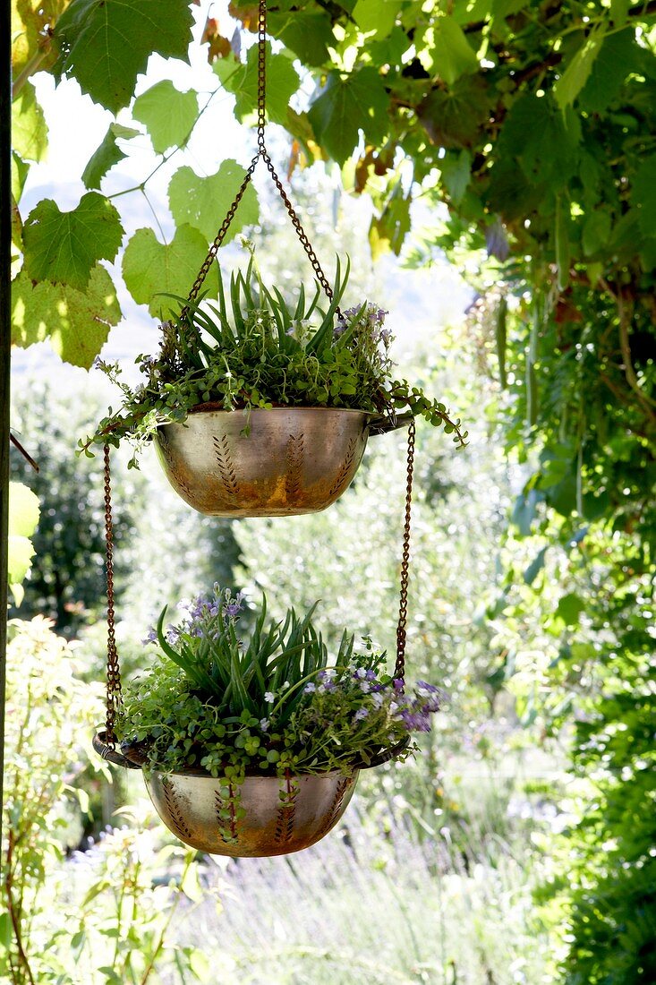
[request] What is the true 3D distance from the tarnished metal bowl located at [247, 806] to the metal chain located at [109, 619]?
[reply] Close to 0.8 ft.
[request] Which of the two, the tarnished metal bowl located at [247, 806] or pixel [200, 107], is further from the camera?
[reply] Probably pixel [200, 107].
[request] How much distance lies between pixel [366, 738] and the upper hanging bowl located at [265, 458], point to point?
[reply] About 1.0 ft, straight-line.
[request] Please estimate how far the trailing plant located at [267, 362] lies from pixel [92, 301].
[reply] About 0.9 ft apart.
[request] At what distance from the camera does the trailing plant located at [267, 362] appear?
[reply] Somewhere near 4.8 ft.
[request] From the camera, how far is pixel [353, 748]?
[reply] Estimated at 4.8 ft.
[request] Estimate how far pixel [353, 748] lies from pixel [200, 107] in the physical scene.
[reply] Around 2.6 ft.
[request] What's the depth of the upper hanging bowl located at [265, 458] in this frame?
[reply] Estimated at 4.7 ft.
